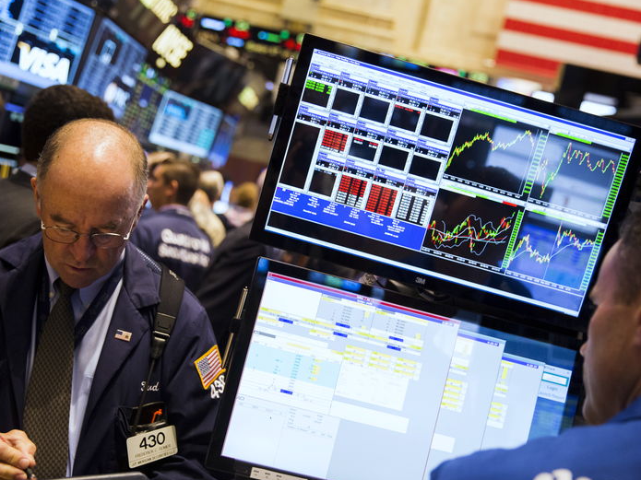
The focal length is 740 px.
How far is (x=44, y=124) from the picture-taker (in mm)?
2786

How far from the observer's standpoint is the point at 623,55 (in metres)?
7.85

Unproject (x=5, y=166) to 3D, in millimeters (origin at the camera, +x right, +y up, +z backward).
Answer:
(-2004, 470, -4672)

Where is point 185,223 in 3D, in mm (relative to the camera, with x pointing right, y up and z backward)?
(-819, 101, -4485)

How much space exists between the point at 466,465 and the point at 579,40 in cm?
755

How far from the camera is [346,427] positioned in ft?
6.29

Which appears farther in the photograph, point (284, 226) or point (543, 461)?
point (284, 226)

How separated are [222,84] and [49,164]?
18.7ft

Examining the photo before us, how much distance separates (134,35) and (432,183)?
395cm

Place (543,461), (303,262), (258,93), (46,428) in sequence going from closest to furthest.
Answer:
(543,461)
(46,428)
(303,262)
(258,93)

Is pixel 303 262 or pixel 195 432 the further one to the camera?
pixel 303 262

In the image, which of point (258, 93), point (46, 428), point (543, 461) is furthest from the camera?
point (258, 93)

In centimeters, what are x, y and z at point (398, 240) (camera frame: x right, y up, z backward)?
(21, 0, -194)

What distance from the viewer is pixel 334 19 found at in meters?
9.53

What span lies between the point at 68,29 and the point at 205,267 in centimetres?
162

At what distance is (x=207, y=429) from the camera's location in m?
1.93

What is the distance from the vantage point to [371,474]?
1924 millimetres

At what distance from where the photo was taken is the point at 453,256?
77.6 inches

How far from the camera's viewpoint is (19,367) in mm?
1812

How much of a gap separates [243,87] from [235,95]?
184 mm

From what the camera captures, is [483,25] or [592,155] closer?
[592,155]

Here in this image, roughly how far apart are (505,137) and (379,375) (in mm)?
704

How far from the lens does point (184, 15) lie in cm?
660
